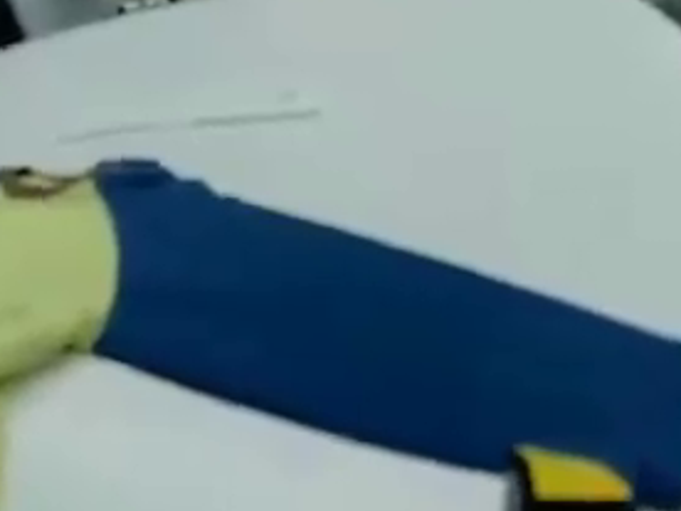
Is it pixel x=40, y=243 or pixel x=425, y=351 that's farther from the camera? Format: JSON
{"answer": "pixel x=40, y=243"}

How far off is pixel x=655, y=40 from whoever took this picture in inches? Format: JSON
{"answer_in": 19.9}

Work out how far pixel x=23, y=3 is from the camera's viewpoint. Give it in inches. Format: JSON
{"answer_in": 86.3}

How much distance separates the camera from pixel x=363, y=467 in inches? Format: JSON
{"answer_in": 7.9}

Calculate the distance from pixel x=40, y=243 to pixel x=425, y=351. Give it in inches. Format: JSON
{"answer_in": 11.1}

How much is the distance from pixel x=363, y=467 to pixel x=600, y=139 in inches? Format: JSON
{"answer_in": 11.8}

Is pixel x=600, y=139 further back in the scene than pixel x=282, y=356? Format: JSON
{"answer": true}

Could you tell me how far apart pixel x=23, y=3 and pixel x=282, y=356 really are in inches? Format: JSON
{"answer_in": 115.2}

